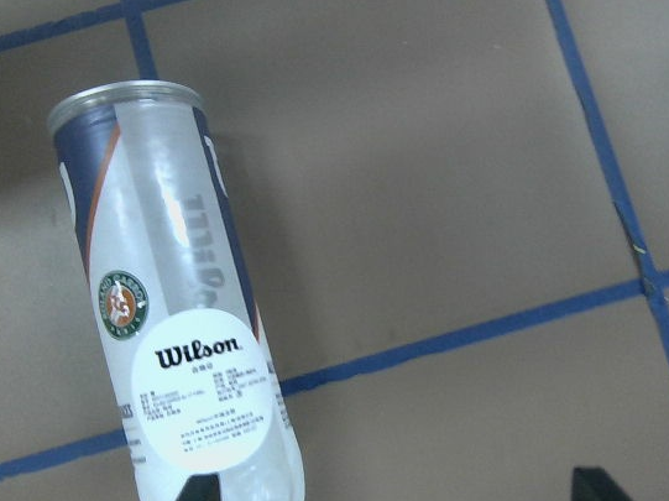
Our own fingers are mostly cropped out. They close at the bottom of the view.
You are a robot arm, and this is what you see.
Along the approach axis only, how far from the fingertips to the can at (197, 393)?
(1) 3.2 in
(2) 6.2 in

1

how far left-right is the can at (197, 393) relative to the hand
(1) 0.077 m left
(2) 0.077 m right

1

